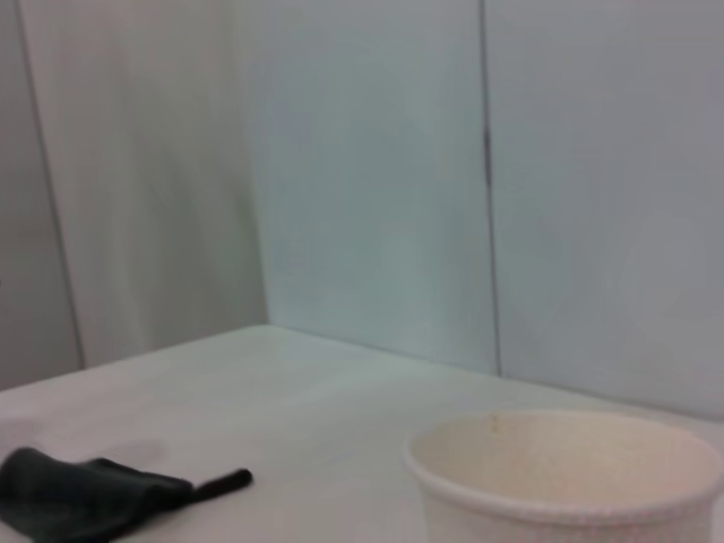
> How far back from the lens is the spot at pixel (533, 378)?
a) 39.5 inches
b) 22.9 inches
b)
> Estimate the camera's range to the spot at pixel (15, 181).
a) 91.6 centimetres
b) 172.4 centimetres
b)
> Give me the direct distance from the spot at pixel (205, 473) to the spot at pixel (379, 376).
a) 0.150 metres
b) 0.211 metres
b)
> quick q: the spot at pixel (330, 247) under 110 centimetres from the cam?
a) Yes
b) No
a)
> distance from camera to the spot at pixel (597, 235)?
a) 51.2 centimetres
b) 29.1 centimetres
a)
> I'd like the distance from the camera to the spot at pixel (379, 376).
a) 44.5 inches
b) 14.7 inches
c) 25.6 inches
c)
